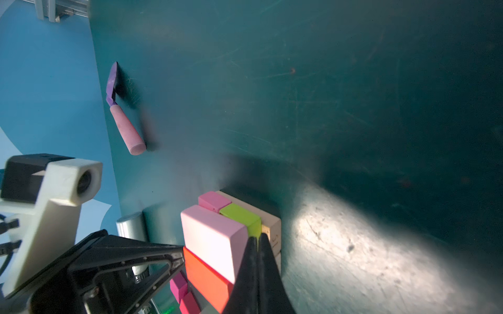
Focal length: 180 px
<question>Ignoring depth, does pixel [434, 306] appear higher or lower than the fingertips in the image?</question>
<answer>lower</answer>
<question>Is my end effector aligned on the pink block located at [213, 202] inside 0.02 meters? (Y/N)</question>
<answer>N</answer>
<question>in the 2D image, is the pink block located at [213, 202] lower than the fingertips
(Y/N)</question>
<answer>N</answer>
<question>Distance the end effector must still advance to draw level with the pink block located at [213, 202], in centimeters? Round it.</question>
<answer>5 centimeters</answer>
